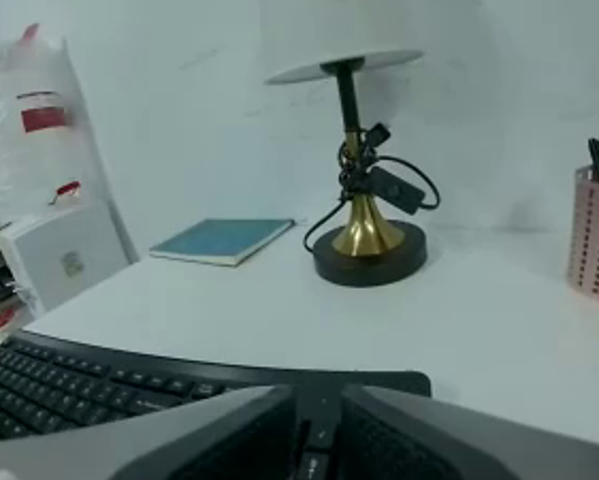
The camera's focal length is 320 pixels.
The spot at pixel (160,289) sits 41.2 cm from the camera.
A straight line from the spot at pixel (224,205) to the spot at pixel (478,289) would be 47.5 cm long.
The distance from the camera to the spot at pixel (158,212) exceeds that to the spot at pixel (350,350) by 51.0 cm.
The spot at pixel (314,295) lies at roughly 32.9 cm from the camera.
